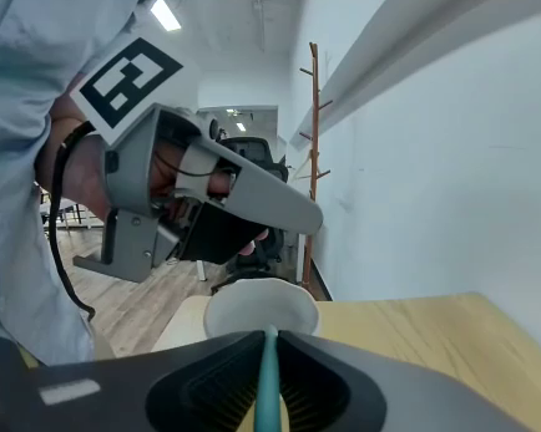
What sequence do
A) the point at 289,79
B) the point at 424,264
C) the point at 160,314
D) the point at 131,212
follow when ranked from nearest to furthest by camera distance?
the point at 131,212 < the point at 424,264 < the point at 160,314 < the point at 289,79

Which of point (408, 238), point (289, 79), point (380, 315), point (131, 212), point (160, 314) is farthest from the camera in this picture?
point (289, 79)

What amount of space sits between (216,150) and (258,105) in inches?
134.05

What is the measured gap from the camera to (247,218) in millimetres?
118

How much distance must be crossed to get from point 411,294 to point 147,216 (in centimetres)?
70.6

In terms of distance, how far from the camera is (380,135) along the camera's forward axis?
0.70 m

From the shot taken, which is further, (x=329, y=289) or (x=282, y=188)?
(x=329, y=289)

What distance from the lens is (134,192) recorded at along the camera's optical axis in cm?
9.0

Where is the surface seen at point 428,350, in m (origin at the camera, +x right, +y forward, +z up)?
(0.220, 0.173, -0.178)

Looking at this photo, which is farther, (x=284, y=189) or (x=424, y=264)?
(x=424, y=264)

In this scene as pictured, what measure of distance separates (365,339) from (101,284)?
7.058ft

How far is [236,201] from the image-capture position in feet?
0.37

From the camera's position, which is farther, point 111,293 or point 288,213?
point 111,293

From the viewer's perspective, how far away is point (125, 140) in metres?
0.08

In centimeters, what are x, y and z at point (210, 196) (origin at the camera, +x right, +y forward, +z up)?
(-3.8, 11.6, 1.3)

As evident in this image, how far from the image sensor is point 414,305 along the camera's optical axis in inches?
10.37

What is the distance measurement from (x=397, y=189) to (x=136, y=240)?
0.75 meters

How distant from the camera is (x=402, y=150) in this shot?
57.3 centimetres

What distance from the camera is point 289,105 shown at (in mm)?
2915

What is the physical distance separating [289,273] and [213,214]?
1.63m

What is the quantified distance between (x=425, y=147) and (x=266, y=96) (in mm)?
3095

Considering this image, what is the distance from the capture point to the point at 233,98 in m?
2.99

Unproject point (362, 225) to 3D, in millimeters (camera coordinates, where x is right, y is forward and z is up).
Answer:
(453, 878, -42)
